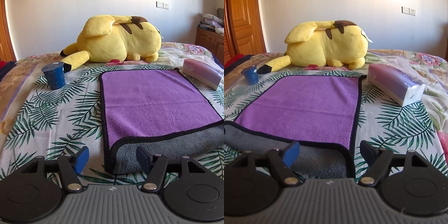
(1) Estimate the camera's range to the tissue pack at (396, 85).
A. 101.9 cm B. 53.5 cm C. 194.3 cm D. 28.1 cm
Solution: D. 28.1 cm
(2) Estimate depth: the spot at (255, 93).
A. 24.3 cm B. 16.0 cm C. 36.9 cm D. 10.5 cm
Solution: C. 36.9 cm
(3) Distance from camera to the spot at (376, 111): does it exceed 20 cm?
A. Yes B. No
Solution: A. Yes
(4) Along the viewing direction, how far away is the spot at (359, 98)?
A. 179.7 cm B. 30.8 cm C. 99.8 cm D. 55.5 cm
Solution: B. 30.8 cm
(5) what is distance between the tissue pack at (396, 85) and the spot at (255, 93)
A. 42.1 cm B. 22.2 cm C. 80.0 cm
Solution: A. 42.1 cm
(6) Let me know the depth of the spot at (266, 64).
A. 23.6 cm B. 11.1 cm C. 5.2 cm D. 50.2 cm
Solution: D. 50.2 cm
(7) Camera-to-spot at (229, 131) range?
A. 5.2 cm B. 10.3 cm C. 20.4 cm D. 40.3 cm
Solution: C. 20.4 cm
(8) Which is the closer of the two, the spot at (427, 44) or the spot at (293, 124)?
A. the spot at (293, 124) B. the spot at (427, 44)
Solution: A. the spot at (293, 124)
